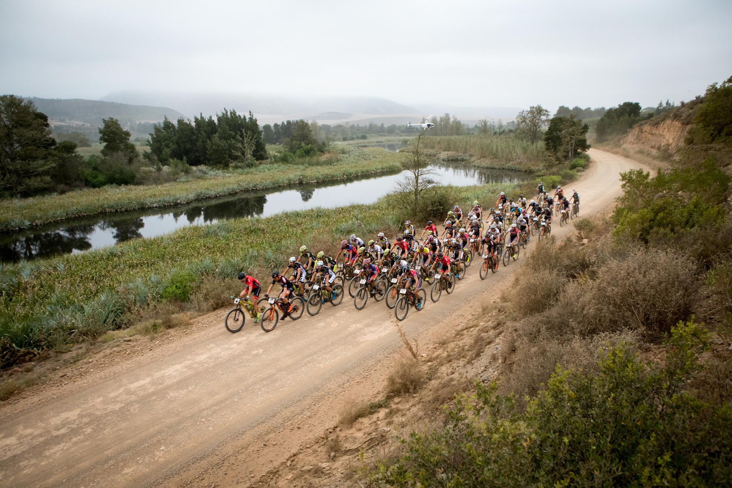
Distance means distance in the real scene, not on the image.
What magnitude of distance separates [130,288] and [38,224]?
28.6m

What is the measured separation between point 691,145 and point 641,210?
18693 millimetres

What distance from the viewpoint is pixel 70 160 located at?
155 feet

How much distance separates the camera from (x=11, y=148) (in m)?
41.7

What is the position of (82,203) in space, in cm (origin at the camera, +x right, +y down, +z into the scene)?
(-2917, -419, 3728)

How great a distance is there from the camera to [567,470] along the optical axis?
342 cm

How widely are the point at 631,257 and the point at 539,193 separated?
15.0 metres

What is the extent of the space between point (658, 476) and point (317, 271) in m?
10.1

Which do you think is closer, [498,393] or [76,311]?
[498,393]

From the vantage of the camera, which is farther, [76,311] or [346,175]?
[346,175]

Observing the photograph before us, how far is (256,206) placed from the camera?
1630 inches

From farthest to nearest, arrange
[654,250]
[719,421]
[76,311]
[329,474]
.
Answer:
[76,311] > [654,250] > [329,474] > [719,421]

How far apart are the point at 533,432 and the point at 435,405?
342 centimetres

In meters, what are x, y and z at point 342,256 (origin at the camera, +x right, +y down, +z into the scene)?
(-1.10, 0.60, 17.02)

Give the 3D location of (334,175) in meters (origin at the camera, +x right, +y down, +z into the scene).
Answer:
(-5.27, -11.44, 60.44)

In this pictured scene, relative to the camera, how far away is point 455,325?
1089 cm

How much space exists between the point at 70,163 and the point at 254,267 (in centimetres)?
4737

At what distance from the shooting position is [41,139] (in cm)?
4384

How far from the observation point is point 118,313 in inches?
479

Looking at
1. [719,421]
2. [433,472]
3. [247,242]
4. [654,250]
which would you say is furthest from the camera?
[247,242]

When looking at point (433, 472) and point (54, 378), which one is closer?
point (433, 472)

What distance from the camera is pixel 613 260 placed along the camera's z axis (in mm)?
7547

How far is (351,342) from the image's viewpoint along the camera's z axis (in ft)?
33.2
